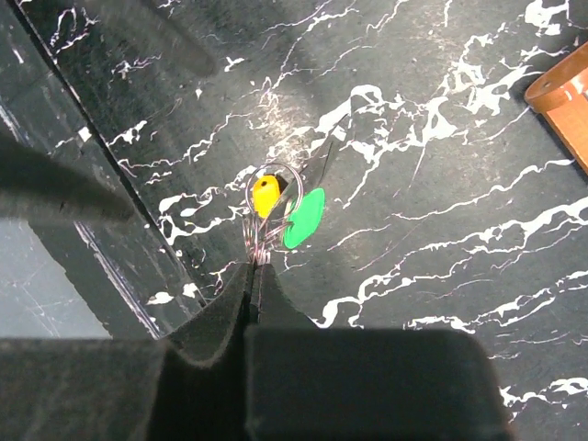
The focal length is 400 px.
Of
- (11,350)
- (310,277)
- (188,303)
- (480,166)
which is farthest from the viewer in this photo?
(188,303)

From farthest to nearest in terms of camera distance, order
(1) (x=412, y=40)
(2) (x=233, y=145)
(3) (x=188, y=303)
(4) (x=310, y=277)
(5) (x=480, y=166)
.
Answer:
1. (3) (x=188, y=303)
2. (4) (x=310, y=277)
3. (2) (x=233, y=145)
4. (5) (x=480, y=166)
5. (1) (x=412, y=40)

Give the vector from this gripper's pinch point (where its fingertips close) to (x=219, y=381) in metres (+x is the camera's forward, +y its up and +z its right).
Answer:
(-0.102, 0.000, 0.006)

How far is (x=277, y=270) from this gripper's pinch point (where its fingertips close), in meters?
0.195

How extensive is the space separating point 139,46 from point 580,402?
453mm

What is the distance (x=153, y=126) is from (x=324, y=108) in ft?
0.449

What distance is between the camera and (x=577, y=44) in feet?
0.803

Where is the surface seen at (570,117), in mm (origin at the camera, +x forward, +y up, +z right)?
(237, 60, 160)

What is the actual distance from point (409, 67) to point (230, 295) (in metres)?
0.220

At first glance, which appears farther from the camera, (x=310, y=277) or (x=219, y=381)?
(x=310, y=277)

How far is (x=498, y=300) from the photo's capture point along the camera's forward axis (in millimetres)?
315

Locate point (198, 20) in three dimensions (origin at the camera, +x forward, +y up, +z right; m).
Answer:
(0.278, 0.141, -0.067)

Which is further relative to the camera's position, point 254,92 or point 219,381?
point 254,92

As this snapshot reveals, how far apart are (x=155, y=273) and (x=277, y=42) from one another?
231mm

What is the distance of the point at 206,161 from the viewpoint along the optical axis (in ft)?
1.040

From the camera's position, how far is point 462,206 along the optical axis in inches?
11.54

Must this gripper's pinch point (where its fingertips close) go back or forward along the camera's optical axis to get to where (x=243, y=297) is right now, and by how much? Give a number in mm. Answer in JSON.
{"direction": "back", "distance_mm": 44}

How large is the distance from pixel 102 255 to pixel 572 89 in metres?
0.381

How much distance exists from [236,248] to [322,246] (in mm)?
74

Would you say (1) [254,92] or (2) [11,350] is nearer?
(2) [11,350]

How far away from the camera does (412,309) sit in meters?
0.332

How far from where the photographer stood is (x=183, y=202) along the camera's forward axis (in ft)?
1.097

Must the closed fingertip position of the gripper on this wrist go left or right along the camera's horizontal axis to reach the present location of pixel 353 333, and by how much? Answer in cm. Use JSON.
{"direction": "right", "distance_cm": 2.0}

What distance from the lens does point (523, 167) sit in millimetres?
276

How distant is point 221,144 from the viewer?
1.015 ft

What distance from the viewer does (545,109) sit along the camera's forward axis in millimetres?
233

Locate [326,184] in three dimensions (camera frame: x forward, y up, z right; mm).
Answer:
(306, 28, 24)
